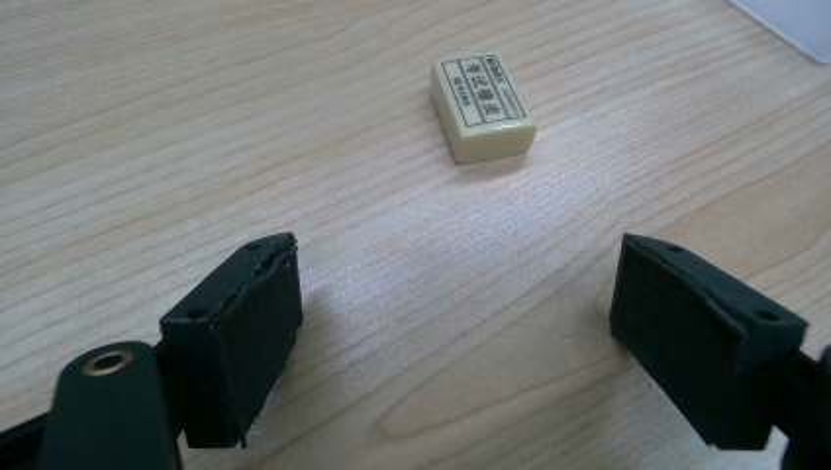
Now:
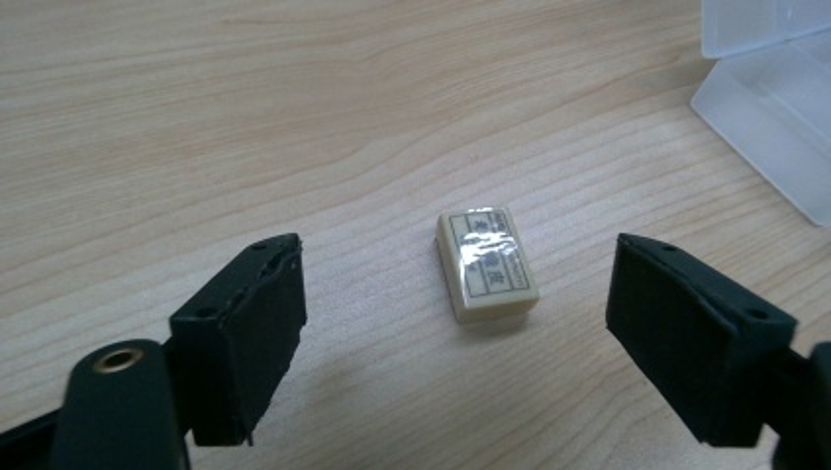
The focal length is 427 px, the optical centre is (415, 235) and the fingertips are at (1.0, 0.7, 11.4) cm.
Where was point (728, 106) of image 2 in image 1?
out of view
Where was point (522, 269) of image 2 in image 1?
[517, 100]
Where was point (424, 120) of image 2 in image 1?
out of view
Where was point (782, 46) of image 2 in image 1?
out of view
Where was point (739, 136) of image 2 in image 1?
out of view
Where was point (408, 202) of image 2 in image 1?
[401, 68]
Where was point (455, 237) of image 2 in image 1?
[448, 80]
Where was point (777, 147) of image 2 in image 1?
out of view
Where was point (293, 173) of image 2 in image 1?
[284, 50]
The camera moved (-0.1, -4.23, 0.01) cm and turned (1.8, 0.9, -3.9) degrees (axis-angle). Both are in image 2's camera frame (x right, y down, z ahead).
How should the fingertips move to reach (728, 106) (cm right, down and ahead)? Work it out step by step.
Same point in image 1: out of view, so can't triangulate
Estimated depth ~ 16.5 cm
Right of the camera = (x - centre x) * depth / focal length = (728 - 415) * 16.5 / 427 = 12.1 cm
Down from the camera = (y - centre y) * depth / focal length = (106 - 235) * 16.5 / 427 = -5.0 cm
Offset = (right, down, depth) - fingertips = (12.1, -5.0, 16.5) - (1.0, 0.7, 11.4) = (11.1, -5.7, 5.1) cm
Between the fingers? no
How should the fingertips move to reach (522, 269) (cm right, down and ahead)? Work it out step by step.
Same point in image 1: (517, 100)
Lens distortion: small
With the camera's turn undone = (517, 100) rotated by (-1.8, -0.9, 3.9) degrees = (517, 122)
Shift in y = 122 - 269 = -147 px
Pixels from centre = 122 - 235 = -113 px
Depth = (focal length * move down - pixels from centre * move ahead) / shift = (427 * (-4.23) - (-113) * 0.01) / (-147) = (-1806.21 - (-1.13)) / (-147) = -1805.08 / (-147) = 12.3 cm
Right of the camera = (x - centre x) * depth / focal length = (522 - 415) * 12.3 / 427 = 3.1 cm
Down from the camera = (y - centre y) * depth / focal length = (269 - 235) * 12.3 / 427 = 1.0 cm
Offset = (right, down, depth) - fingertips = (3.1, 1.0, 12.3) - (1.0, 0.7, 11.4) = (2.1, 0.3, 0.9) cm
Between the fingers? maybe
